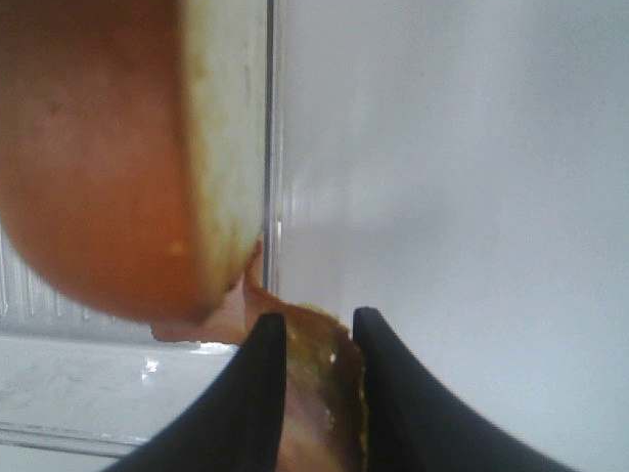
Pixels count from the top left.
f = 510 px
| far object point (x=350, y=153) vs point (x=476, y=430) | point (x=350, y=153) |
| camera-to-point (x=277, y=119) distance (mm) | 180 |
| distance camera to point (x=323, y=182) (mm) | 184 |
